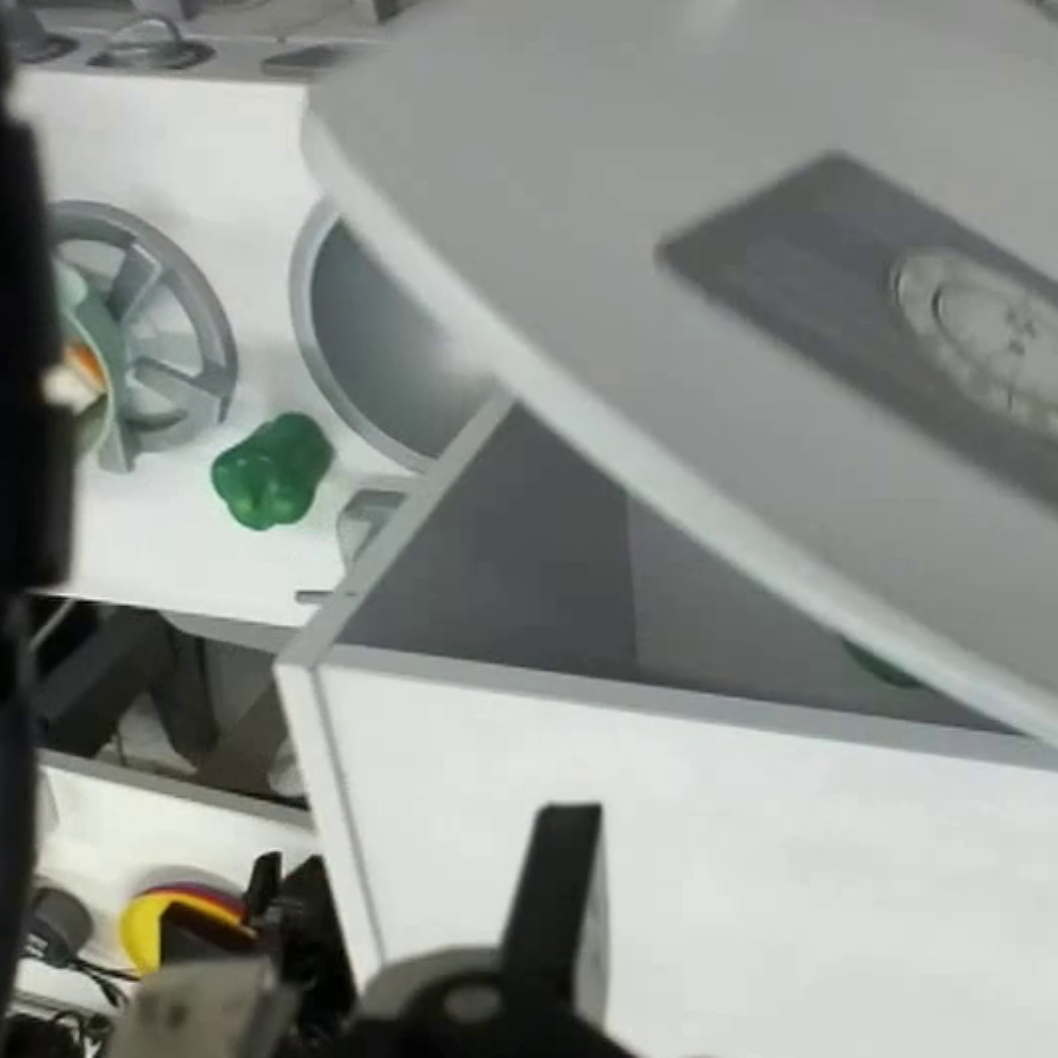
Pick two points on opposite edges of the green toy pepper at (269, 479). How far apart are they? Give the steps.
Physical size ≈ 5.9 cm
Edge pixels: (228, 508), (326, 440)
Apparent size = √((326 − 228)² + (508 − 440)²) = 119 px
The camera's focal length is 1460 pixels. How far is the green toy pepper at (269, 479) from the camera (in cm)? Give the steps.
Depth = focal length × physical size ÷ apparent size = 1460 × 5.9 ÷ 119 = 72.4 cm
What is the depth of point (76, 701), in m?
1.797
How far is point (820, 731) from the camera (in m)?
0.298
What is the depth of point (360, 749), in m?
0.336
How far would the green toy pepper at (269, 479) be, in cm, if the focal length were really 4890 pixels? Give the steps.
Depth = focal length × physical size ÷ apparent size = 4890 × 5.9 ÷ 119 = 242.4 cm
